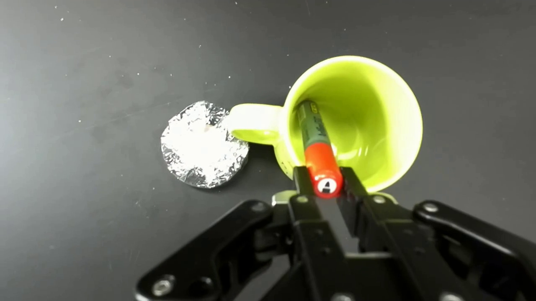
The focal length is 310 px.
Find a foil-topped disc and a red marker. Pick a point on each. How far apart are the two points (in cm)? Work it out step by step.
Foil-topped disc: pixel (201, 144), depth ≈ 25.5 cm
Red marker: pixel (319, 152), depth ≈ 16.8 cm
Offset across the image ≈ 8.5 cm
Depth offset = 25.5 - 16.8 = 8.7 cm
Straight-line distance = √(offset across the image² + depth offset²) = √(8.5² + 8.7²) = 12.2 cm
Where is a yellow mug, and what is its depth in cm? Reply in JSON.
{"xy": [368, 113], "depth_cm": 22.9}
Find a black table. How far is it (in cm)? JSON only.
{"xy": [83, 229], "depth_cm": 26.3}
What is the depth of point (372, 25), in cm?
29.6
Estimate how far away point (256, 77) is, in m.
0.284
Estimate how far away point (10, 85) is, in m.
0.270
